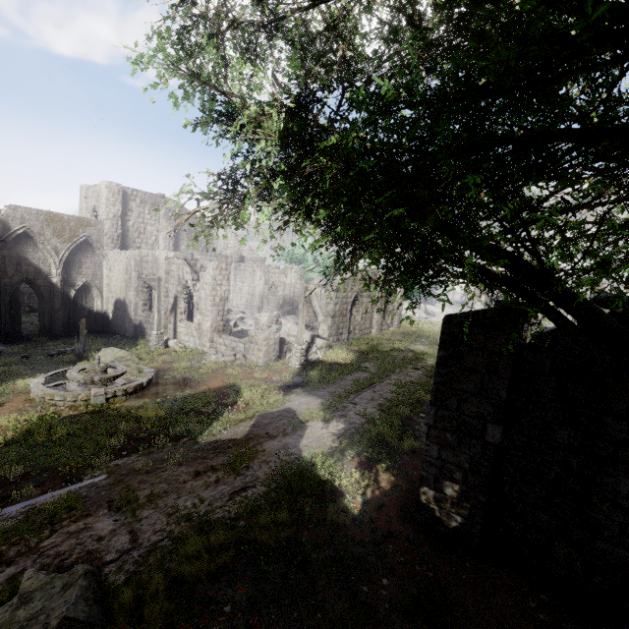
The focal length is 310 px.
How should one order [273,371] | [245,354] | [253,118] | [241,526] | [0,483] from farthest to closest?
[245,354] → [273,371] → [0,483] → [241,526] → [253,118]

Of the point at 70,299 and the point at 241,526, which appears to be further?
the point at 70,299

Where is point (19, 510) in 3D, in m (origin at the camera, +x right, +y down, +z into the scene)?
(-6.07, 4.03, 6.46)

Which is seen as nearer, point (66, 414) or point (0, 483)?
point (0, 483)

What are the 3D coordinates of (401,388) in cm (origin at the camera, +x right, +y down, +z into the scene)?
(414, 354, 1498)

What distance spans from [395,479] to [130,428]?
26.9ft

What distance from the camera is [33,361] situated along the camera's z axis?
17109 mm

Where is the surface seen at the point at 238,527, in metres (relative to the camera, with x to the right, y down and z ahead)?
(-1.56, 4.36, 6.44)

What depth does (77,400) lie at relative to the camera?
11305 millimetres

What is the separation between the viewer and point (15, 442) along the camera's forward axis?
889 cm

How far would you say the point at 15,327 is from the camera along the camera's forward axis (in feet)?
76.9

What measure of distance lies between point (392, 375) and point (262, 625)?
13297 millimetres

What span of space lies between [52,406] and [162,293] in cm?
1262

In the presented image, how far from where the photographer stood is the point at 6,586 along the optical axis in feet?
15.9

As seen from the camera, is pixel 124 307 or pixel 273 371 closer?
pixel 273 371

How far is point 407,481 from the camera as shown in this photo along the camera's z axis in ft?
27.2

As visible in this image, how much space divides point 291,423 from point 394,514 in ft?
14.6

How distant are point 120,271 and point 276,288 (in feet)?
50.6

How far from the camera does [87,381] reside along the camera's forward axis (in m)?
12.2

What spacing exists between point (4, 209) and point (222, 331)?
18.4m

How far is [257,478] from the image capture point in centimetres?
796

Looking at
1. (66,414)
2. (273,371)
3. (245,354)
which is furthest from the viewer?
(245,354)

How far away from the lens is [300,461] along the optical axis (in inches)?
314
